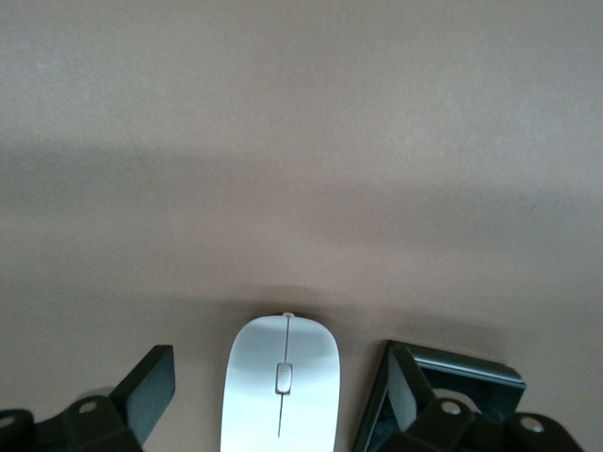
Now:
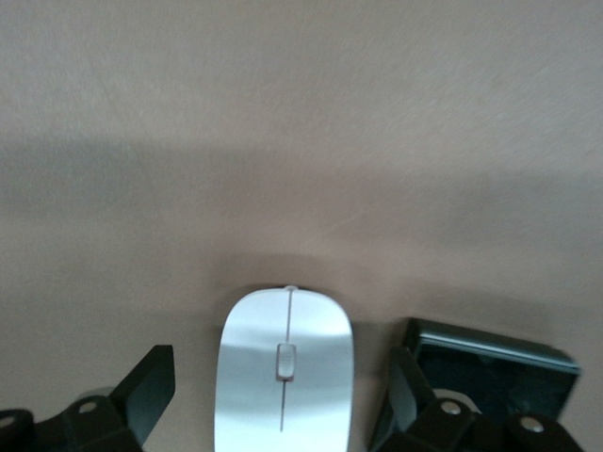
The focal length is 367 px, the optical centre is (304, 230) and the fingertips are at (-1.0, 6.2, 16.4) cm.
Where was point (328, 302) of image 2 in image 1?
[319, 328]
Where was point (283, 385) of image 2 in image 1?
[281, 397]
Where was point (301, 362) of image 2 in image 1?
[297, 379]
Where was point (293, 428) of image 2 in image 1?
[289, 435]
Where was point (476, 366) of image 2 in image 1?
[442, 382]
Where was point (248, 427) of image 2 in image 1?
[250, 433]
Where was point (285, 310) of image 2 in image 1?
[283, 333]
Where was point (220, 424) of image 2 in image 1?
[227, 430]
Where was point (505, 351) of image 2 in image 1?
[466, 369]
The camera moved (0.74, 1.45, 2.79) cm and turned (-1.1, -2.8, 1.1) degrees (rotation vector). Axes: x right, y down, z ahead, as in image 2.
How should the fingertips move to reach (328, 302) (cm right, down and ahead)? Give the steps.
Same point in image 1: (319, 328)
Lens distortion: small
Corrected for the turn = (319, 328) rotated by (1.1, 2.8, -1.1) degrees = (339, 320)
Disparity in y = 320 − 302 = 18 px
Pixels from centre = 320 − 230 = 90 px
Depth = (focal length × move down − pixels from centre × move ahead) ÷ disparity = (367 × 1.45 − 90 × 2.79) ÷ 18 = (532.15 − 251.1) ÷ 18 = 281.05 ÷ 18 = 15.6 cm
Right of the camera = (x − centre x) × depth ÷ focal length = (328 − 304) × 15.6 ÷ 367 = 1.0 cm
Down from the camera = (y − centre y) × depth ÷ focal length = (302 − 230) × 15.6 ÷ 367 = 3.1 cm
From the fingertips = (right, down, depth) − fingertips = (1.0, 3.1, 15.6) − (-1.0, 6.2, 16.4) = (2.0, -3.1, -0.8) cm
Would closing now pinch that exact spot? no
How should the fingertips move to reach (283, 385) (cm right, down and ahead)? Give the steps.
Same point in image 1: (281, 397)
Lens distortion: small
Corrected for the turn = (281, 397) rotated by (1.1, 2.8, -1.1) degrees = (302, 389)
Disparity in x = 302 − 283 = 19 px
Pixels from centre = 302 − 304 = -2 px
Depth = (focal length × move right − pixels from centre × move ahead) ÷ disparity = (367 × 0.74 − (-2) × 2.79) ÷ 19 = (271.58 − (-5.58)) ÷ 19 = 277.16 ÷ 19 = 14.6 cm
Right of the camera = (x − centre x) × depth ÷ focal length = (283 − 304) × 14.6 ÷ 367 = -0.8 cm
Down from the camera = (y − centre y) × depth ÷ focal length = (385 − 230) × 14.6 ÷ 367 = 6.2 cm
From the fingertips = (right, down, depth) − fingertips = (-0.8, 6.2, 14.6) − (-1.0, 6.2, 16.4) = (0.2, 0.0, -1.8) cm
Would closing now pinch that exact spot? yes
